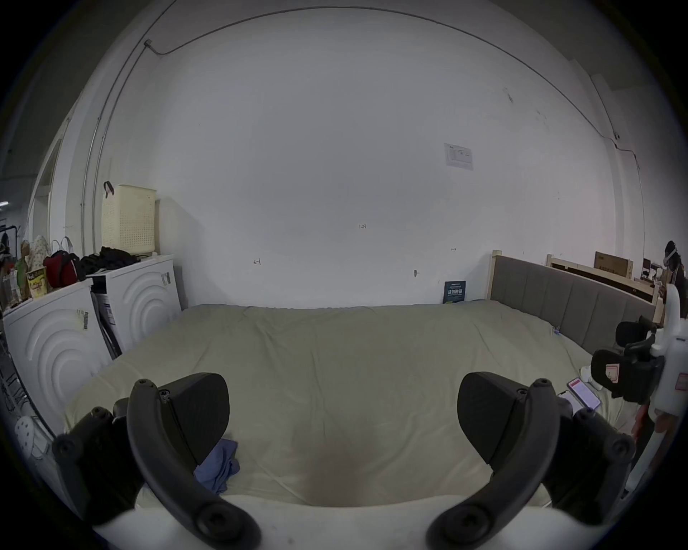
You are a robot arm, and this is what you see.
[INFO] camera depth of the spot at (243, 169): 41.4 inches
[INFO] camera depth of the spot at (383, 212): 45.0 inches
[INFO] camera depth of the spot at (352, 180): 43.2 inches
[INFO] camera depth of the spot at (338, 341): 30.7 inches
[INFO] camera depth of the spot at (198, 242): 44.6 inches
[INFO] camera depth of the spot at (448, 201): 44.7 inches
